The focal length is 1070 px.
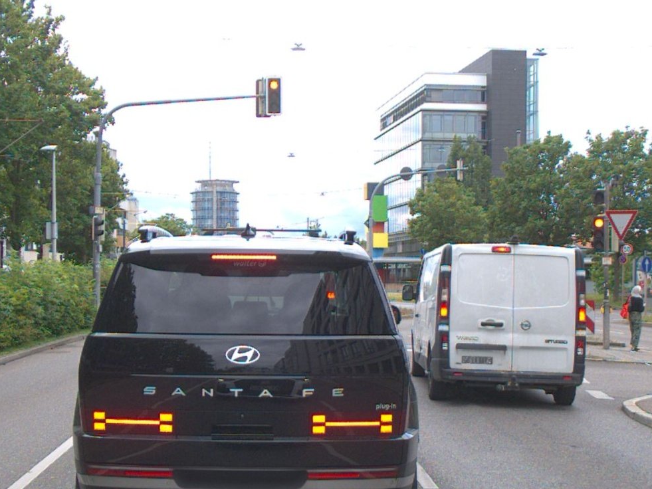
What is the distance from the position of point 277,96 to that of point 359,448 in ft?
77.9

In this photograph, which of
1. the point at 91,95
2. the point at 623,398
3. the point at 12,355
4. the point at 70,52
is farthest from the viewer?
the point at 91,95

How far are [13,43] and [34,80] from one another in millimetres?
4329

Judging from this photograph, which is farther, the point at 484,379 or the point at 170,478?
the point at 484,379

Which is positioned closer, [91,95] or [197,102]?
[197,102]

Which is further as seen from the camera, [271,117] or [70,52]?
[70,52]

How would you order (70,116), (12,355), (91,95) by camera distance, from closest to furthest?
(12,355), (70,116), (91,95)

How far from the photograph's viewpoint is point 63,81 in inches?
1990

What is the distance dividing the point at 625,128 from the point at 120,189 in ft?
121

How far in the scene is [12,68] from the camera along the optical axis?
142ft

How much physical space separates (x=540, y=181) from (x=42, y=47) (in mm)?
31127

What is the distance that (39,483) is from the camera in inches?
315

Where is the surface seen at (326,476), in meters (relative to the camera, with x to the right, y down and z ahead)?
(0.00, 1.07, 5.16)

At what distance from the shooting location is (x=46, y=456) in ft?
30.4

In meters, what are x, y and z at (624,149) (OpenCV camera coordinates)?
(16.76, -5.07, 61.17)

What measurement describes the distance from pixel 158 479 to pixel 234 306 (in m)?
2.12

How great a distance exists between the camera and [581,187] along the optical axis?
6187 centimetres

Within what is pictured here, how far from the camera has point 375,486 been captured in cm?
518

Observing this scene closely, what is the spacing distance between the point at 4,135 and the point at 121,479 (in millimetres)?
39309

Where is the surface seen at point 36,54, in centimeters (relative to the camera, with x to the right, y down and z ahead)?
(-1297, -808, 4773)

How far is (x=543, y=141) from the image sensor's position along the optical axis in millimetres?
68503

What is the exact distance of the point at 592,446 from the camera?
33.3ft

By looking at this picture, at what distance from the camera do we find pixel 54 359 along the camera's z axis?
2013 centimetres
